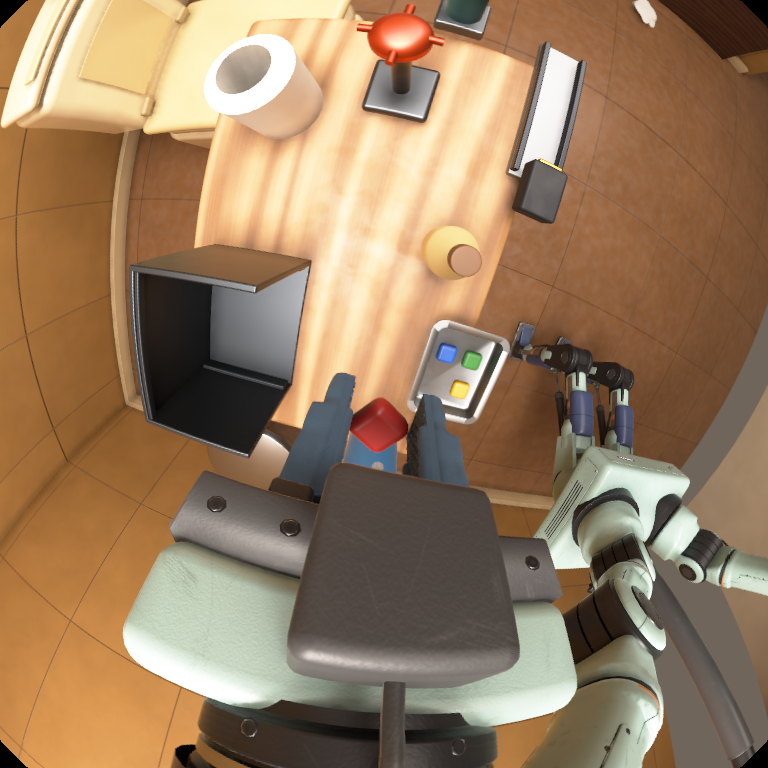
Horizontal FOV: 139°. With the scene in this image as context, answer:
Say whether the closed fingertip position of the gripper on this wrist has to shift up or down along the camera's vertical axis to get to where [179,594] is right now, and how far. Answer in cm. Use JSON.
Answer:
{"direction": "down", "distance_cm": 2.6}

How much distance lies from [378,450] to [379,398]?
27mm

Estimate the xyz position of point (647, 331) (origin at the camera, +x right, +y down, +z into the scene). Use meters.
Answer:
(1.243, -0.248, 1.112)

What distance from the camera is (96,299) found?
983mm

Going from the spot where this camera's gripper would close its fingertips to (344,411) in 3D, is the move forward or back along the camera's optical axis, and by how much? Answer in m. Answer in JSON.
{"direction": "back", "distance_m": 0.035}

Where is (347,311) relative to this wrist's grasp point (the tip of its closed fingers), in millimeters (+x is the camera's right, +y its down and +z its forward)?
(-45, -102, 227)

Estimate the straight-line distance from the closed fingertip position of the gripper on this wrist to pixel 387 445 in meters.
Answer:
0.019

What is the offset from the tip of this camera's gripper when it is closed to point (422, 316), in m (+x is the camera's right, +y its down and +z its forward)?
(0.048, -0.095, 0.225)

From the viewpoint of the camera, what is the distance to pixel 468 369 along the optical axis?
411mm

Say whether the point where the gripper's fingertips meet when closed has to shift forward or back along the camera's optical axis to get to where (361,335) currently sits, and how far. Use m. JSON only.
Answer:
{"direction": "forward", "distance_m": 0.242}

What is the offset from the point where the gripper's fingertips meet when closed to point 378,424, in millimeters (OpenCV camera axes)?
(-2, 7, -11)

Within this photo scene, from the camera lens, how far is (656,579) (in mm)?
381

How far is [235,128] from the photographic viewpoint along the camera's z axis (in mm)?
270

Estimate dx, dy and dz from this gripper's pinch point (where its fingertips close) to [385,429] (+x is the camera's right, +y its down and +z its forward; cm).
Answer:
(0.1, 1.0, -0.9)

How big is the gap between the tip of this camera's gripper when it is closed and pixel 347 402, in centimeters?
3.3

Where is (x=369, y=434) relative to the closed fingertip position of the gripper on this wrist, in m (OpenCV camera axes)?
(-0.006, 0.013, -0.008)

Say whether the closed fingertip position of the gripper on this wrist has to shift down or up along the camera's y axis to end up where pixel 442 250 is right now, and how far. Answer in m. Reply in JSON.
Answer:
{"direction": "up", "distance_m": 0.129}

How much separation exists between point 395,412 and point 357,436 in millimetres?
22

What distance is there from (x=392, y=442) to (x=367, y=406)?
22 mm

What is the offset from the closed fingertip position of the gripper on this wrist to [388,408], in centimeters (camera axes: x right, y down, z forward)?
(0.3, 0.0, -1.1)
